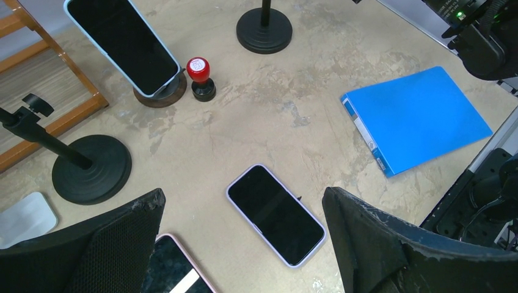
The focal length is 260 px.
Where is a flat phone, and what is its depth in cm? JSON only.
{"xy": [276, 215], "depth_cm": 38.4}
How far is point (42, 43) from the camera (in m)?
0.470
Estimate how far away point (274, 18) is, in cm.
52.3
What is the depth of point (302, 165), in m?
0.426
